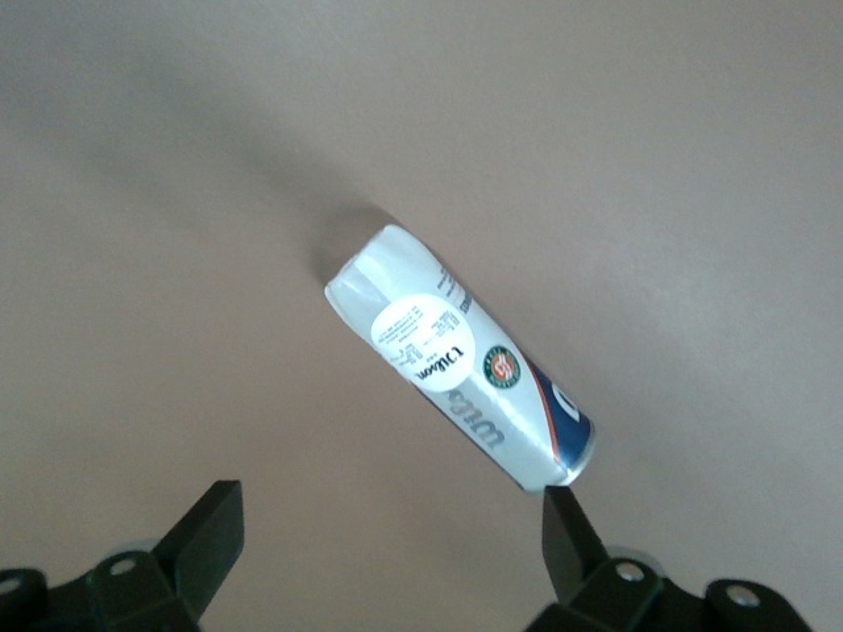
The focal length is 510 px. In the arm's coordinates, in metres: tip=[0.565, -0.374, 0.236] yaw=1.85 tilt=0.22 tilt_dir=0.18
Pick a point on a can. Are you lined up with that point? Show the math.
Can: pixel (399, 299)
Going straight down, the gripper lands at: (414, 341)
Offset right in the image ≈ -0.009 m
Offset up in the image ≈ 0.027 m
Image right, in the arm's axes = (cos(yaw), sin(yaw)) = (cos(1.85), sin(1.85)) = (-0.276, 0.961)
Image up, in the arm's axes = (-sin(yaw), cos(yaw)) = (-0.961, -0.276)
Move = offset right × image right + offset up × image up = -0.009 × (-0.276, 0.961) + 0.027 × (-0.961, -0.276) = (-0.023, -0.016) m
Goal = tip + move = (0.565, -0.374) + (-0.023, -0.016) = (0.542, -0.390) m
Length of the move = √((-0.023)² + (-0.016)²) = 0.028 m
Lined up (within 0.02 m)? 0.028 ≥ 0.02, so no
